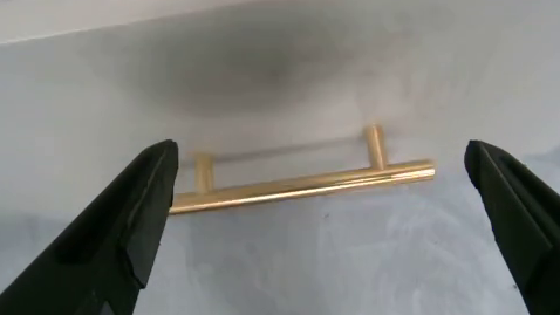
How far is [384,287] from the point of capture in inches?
23.69

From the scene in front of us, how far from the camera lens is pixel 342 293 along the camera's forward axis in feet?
1.997

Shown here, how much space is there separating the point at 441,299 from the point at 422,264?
2.34 inches

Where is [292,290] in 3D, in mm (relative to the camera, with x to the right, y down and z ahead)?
(20, 217, 621)

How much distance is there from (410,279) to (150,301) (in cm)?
43.2

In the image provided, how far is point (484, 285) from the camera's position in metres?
0.585

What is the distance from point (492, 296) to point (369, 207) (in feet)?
0.764

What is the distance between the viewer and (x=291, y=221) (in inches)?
25.72

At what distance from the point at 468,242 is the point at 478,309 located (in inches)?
4.03

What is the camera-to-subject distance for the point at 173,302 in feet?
2.123

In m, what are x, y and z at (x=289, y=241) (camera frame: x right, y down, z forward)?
(0.016, 0.142, 0.645)

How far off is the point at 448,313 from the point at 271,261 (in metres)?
0.291

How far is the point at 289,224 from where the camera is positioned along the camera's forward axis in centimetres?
65.2

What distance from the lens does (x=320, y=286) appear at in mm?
616

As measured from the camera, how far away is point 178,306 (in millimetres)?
644

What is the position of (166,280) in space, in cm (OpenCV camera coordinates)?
(-19.3, 21.0, 66.0)

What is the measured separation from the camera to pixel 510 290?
0.580 m

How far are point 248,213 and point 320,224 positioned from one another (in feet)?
0.410
